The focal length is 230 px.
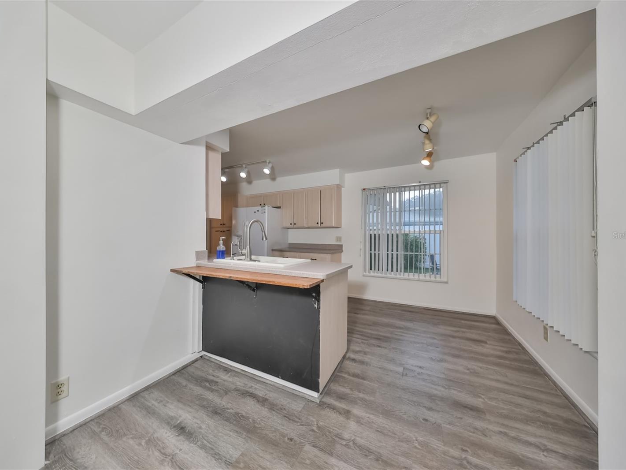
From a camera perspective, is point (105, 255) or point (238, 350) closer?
point (105, 255)

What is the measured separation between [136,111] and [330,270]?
1.80 m

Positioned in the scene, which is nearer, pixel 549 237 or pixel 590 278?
pixel 590 278

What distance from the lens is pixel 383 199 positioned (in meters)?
4.31

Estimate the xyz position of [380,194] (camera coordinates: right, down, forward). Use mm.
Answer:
(1186, -729, 4335)

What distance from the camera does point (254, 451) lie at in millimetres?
1311

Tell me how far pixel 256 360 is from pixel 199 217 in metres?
1.47

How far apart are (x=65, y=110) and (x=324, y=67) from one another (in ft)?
5.40

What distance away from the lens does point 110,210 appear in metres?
1.62

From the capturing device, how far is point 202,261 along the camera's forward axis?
7.57ft

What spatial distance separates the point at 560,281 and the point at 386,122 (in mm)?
1978

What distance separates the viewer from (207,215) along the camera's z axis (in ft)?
8.38

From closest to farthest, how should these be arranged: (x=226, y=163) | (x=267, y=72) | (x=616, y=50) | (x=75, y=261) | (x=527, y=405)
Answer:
(x=616, y=50)
(x=267, y=72)
(x=75, y=261)
(x=527, y=405)
(x=226, y=163)

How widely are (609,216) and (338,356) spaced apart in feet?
6.35

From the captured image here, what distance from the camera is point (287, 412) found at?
1.61m

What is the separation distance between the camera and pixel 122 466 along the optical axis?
119 cm

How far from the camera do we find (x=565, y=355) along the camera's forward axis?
6.32 feet

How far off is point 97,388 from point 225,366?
3.03 ft

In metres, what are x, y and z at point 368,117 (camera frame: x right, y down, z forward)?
(0.56, -1.21, 2.46)

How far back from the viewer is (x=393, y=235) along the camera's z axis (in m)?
4.26

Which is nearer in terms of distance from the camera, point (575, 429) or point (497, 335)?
point (575, 429)

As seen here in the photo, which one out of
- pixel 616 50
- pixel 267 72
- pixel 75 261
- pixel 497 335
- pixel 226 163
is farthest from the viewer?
pixel 226 163

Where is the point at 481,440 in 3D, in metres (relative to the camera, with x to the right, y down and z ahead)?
(0.99, 1.22, 1.46)
